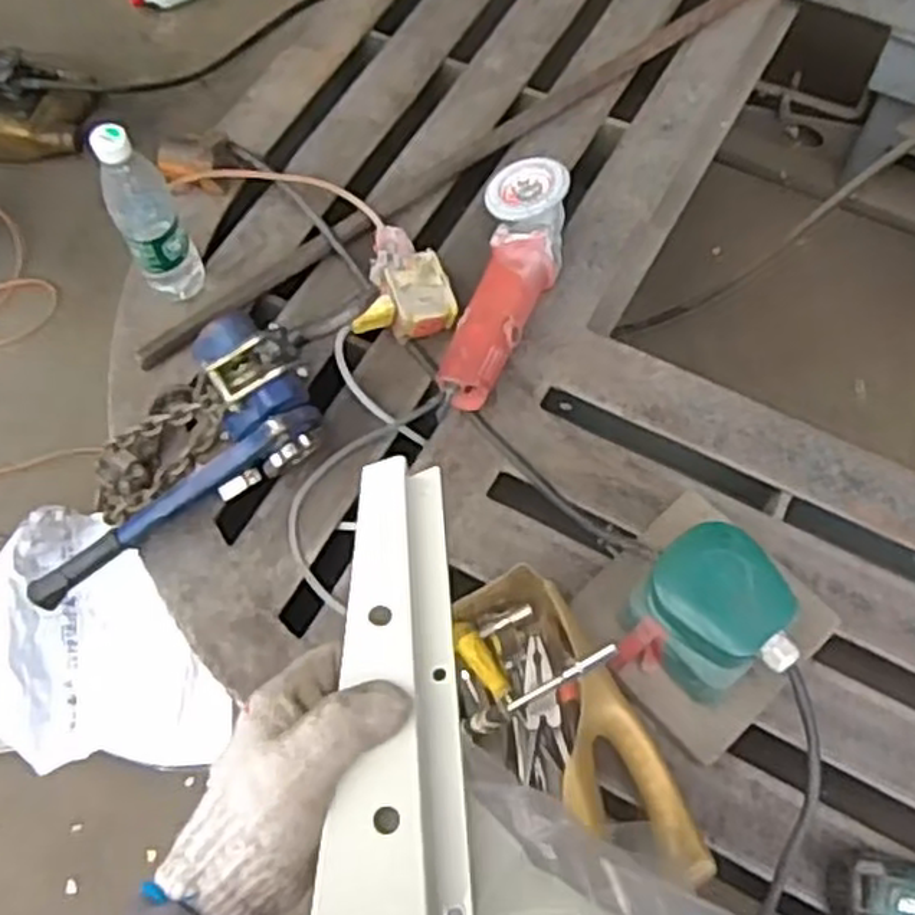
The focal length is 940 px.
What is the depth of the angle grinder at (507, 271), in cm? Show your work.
Edge pixels: (542, 156), (475, 412)
True size ≈ 28.2 cm
Size in the image = √((542 - 475)² + (412 - 156)²) = 265 px
Depth = focal length · true size / size in the image = 940 · 28.2 / 265 = 100.0 cm
